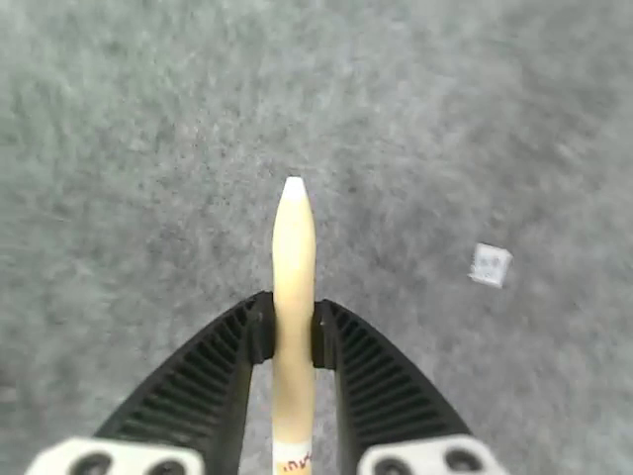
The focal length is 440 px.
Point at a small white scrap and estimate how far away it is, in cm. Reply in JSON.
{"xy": [492, 265], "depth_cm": 16.7}
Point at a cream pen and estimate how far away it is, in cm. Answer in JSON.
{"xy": [294, 257], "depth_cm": 12.4}
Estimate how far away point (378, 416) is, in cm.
8.6
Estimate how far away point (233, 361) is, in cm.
10.5
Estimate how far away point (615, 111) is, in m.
0.163
